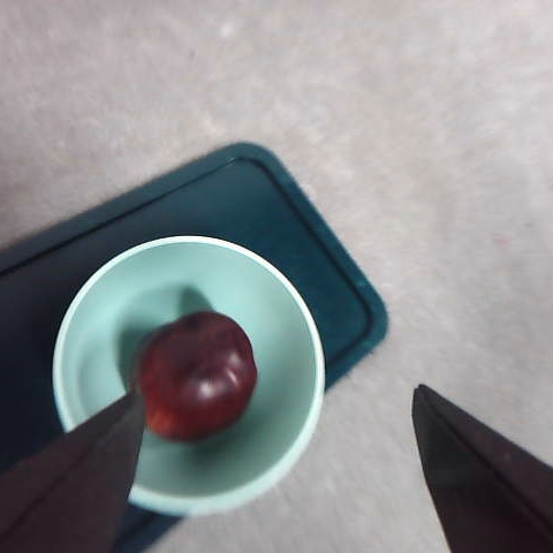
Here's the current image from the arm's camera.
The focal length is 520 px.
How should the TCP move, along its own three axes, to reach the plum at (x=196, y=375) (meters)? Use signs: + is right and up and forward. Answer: (-0.038, -0.050, 0.095)
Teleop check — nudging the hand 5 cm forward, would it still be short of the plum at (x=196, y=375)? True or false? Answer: True
